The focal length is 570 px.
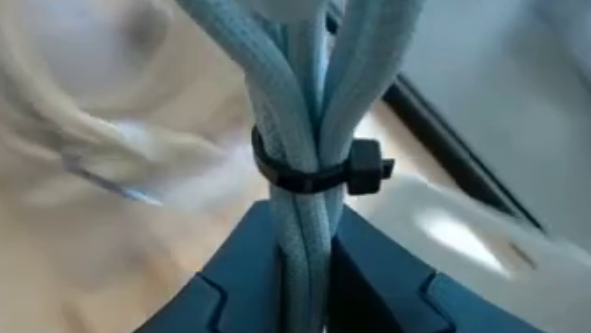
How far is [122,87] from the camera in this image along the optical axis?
1.132ft

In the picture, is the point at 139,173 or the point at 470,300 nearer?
the point at 470,300

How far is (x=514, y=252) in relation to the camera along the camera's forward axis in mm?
329

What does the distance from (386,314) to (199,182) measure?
0.263 m

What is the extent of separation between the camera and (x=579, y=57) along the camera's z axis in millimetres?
2785

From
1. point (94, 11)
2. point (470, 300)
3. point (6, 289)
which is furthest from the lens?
point (94, 11)

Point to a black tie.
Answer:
(312, 168)

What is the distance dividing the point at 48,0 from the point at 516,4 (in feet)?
9.618

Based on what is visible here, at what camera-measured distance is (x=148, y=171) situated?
0.308 metres

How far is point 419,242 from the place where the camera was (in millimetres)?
331

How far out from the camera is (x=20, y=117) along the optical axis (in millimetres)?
305

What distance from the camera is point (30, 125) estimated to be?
0.998 feet

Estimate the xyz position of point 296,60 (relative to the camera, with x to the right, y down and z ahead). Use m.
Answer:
(0.000, -0.014, 0.075)

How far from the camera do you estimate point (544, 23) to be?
2.913 meters

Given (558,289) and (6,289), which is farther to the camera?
(558,289)

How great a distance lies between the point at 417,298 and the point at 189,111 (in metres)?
0.279

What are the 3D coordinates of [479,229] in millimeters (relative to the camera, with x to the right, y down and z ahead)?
(104, 36, 339)
